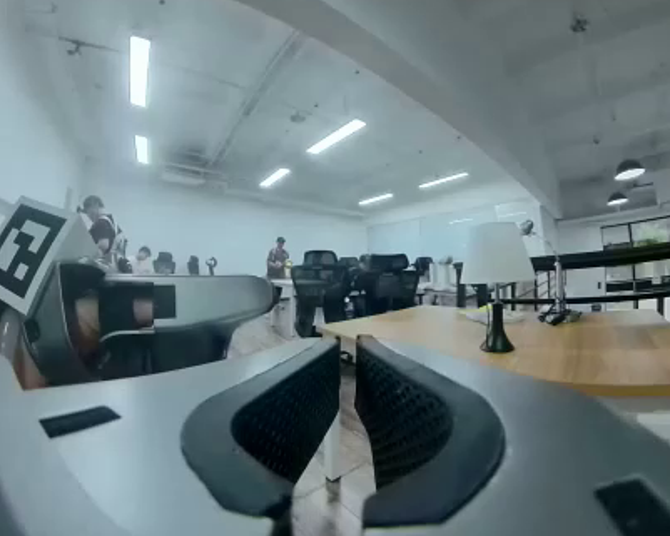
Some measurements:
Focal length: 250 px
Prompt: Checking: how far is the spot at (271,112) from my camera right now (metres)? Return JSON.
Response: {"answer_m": 3.62}

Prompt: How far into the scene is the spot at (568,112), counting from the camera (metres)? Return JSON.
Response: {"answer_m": 2.86}

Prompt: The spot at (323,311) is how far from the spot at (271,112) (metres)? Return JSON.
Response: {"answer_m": 3.37}

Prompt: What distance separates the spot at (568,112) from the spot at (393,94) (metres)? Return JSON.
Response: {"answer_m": 3.28}

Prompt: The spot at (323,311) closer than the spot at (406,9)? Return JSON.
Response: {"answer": false}

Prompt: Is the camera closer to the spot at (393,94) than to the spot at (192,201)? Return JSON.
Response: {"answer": true}

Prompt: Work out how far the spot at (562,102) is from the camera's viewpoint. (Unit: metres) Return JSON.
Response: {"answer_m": 2.66}

